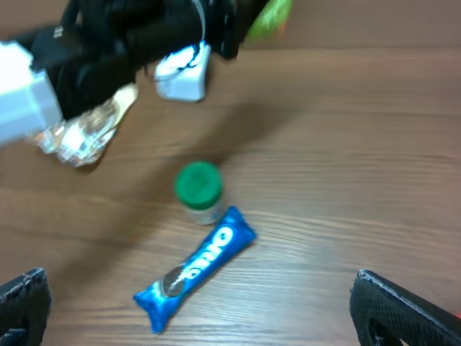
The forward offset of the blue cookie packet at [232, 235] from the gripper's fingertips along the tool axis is 28.4 cm.
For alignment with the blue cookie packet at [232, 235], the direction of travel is right.
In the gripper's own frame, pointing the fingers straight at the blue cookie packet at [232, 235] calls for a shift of 4.5 cm to the right and 18.9 cm down.
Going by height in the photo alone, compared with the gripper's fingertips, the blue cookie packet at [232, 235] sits higher.
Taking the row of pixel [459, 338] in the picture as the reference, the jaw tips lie above it.
